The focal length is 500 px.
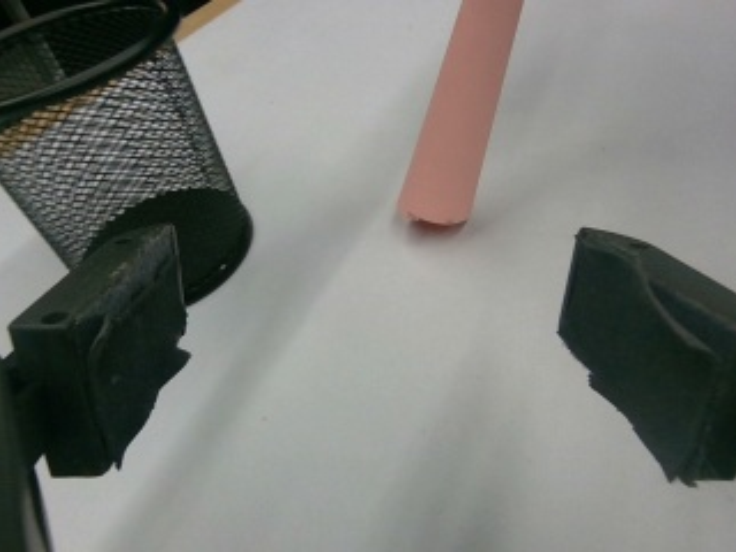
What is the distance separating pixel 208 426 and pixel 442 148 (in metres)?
0.130

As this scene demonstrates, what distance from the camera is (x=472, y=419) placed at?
15.5cm

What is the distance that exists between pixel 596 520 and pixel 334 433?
75 mm

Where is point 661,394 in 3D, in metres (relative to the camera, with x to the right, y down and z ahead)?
(0.045, 0.018, 0.079)

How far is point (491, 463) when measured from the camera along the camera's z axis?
0.475 feet

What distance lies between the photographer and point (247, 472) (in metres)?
0.152

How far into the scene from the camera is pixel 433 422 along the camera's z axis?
0.156 metres

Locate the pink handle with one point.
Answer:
[454, 109]

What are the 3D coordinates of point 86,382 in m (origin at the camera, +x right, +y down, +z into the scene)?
(-0.040, 0.015, 0.068)

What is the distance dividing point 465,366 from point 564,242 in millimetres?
71

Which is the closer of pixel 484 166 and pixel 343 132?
pixel 484 166

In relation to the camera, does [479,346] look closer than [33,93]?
No

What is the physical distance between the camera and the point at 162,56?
158 mm

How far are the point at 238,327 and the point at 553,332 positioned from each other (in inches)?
4.56

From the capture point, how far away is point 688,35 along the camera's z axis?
311 millimetres

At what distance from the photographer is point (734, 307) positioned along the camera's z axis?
0.073 m

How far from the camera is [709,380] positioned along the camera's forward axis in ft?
0.232

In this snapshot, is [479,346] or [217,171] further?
[217,171]
